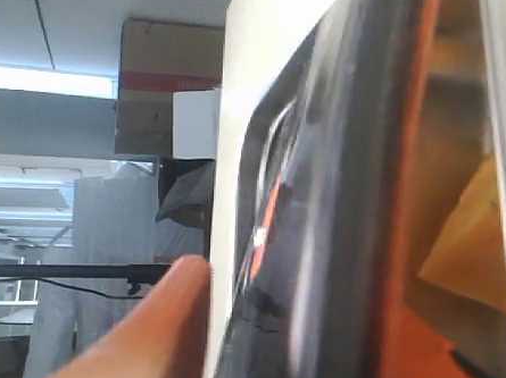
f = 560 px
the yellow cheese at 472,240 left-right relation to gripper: Right.
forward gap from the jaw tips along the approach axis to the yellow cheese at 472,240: 2 cm.
